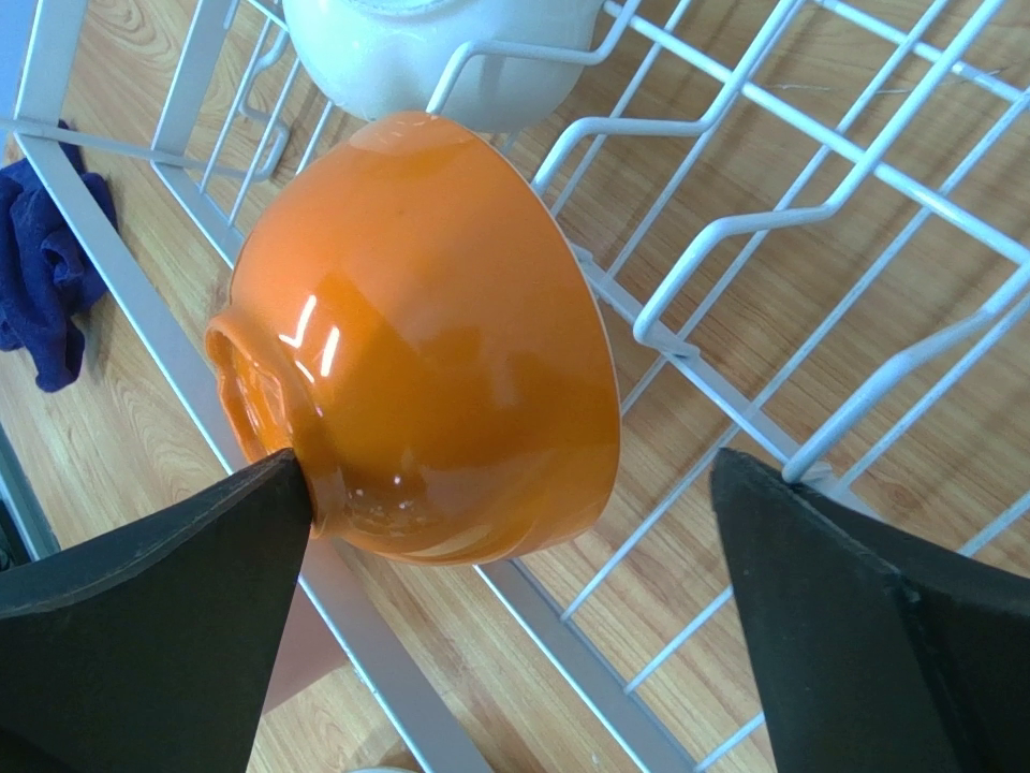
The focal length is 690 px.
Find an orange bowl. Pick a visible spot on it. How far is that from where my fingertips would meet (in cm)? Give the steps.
Where the fingertips would meet: at (511, 464), depth ≈ 14.9 cm
Orange bowl: at (407, 341), depth ≈ 13.0 cm
Forward = object depth − fingertip depth = 13.0 − 14.9 = -1.9 cm
Right of the fingertips ≈ -2.0 cm
Down from the fingertips ≈ -2.5 cm
Total distance = √(forward² + right² + down²) = √((-1.9)² + (-2.0)² + (-2.5)²) = 3.7 cm
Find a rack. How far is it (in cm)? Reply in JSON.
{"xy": [1026, 253], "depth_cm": 12.7}
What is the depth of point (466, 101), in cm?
16.9
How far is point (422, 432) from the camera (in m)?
0.133
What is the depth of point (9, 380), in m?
0.574
